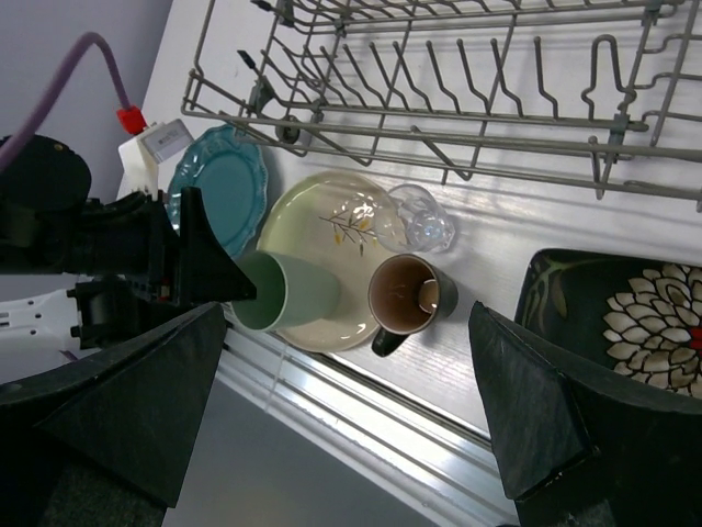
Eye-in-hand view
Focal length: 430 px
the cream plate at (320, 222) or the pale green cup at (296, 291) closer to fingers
the pale green cup
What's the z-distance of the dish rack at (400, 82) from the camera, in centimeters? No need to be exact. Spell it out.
forty-nine centimetres
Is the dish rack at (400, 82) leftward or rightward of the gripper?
right
